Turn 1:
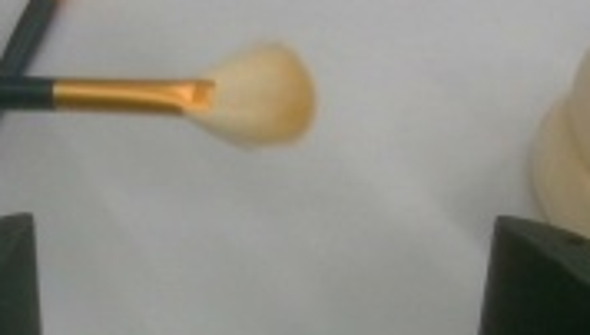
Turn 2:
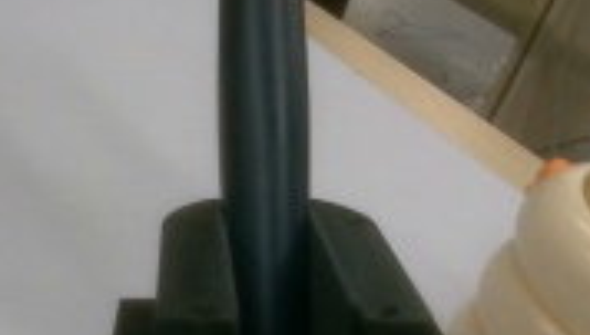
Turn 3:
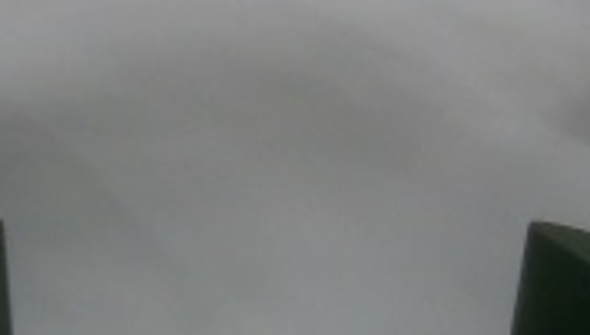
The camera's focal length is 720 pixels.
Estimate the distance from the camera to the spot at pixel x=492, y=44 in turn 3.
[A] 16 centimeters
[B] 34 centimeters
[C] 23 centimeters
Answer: B
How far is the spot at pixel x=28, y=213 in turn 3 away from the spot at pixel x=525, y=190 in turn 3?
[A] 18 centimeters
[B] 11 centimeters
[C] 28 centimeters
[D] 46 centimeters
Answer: A
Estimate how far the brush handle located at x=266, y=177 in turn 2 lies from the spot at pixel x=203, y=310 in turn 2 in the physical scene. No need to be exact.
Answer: 2 centimeters
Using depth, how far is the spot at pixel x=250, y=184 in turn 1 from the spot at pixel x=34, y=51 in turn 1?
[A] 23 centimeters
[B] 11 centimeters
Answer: B
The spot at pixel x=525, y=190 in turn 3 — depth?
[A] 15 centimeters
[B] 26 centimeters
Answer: B
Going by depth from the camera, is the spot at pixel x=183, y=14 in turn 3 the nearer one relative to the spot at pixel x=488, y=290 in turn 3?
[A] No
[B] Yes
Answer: A
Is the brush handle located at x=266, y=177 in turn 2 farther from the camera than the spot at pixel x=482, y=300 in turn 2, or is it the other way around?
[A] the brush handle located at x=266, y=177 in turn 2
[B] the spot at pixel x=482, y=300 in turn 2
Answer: B
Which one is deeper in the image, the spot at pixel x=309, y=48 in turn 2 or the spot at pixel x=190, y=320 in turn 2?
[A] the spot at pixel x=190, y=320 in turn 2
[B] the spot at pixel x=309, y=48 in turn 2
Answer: B
